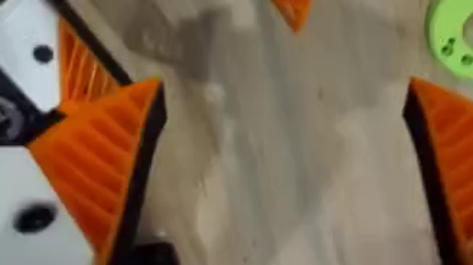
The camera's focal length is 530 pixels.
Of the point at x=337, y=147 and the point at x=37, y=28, the point at x=337, y=147 is lower.
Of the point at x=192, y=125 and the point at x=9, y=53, the point at x=192, y=125 is lower.
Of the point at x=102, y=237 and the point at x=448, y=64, the point at x=448, y=64 is lower.
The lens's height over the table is 17.2 in.
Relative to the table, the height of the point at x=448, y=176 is 13.4 in.
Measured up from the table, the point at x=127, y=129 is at 12.7 in.
